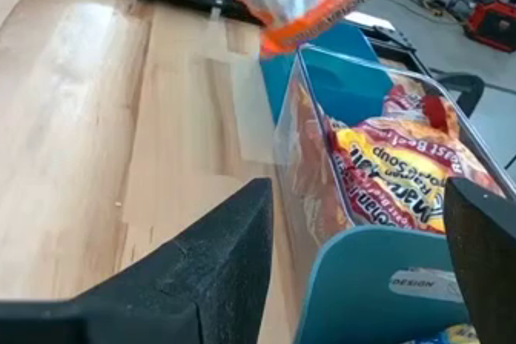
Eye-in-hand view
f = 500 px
The distance from the fingertips to the teal bin at (x=360, y=320) is 19.2 centimetres.
